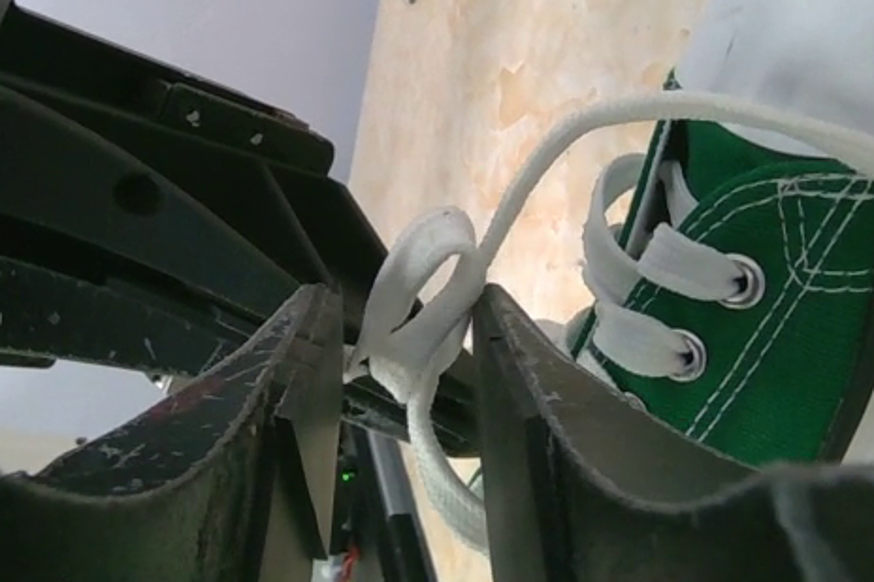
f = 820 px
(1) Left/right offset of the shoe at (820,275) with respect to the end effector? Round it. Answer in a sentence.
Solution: The TCP must translate sideways to align with the shoe at (820,275), by 7 centimetres to the right.
